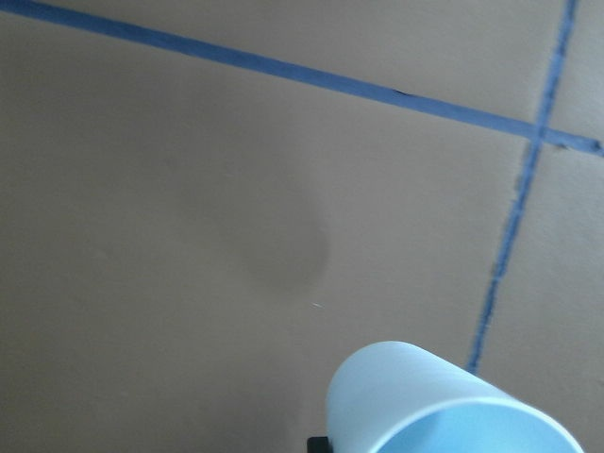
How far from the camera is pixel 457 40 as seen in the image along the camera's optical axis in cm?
28.1

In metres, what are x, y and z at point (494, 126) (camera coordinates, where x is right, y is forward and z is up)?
(0.126, 0.290, 0.067)

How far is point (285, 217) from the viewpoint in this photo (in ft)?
0.92

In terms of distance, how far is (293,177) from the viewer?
0.28 m

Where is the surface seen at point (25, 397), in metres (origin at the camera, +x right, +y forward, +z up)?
(-0.175, 0.276, -0.107)

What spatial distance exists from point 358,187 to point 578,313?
0.609 feet

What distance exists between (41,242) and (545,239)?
1.079ft

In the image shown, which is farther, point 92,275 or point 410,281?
point 410,281

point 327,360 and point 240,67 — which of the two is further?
point 327,360

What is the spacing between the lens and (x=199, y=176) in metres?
0.27

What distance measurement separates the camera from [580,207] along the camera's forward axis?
0.995 ft

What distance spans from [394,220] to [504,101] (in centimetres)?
10.7

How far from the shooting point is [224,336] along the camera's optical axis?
0.29 m

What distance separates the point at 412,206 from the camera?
29.0cm

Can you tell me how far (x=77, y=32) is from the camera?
257 mm

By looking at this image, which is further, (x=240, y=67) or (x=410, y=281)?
(x=410, y=281)

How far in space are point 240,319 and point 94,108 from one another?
0.16m

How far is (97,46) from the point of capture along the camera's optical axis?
0.849ft

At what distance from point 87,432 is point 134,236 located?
0.13m

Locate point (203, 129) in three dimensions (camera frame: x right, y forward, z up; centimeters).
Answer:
(-6.1, 27.0, 6.1)

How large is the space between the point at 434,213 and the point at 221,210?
0.459 feet
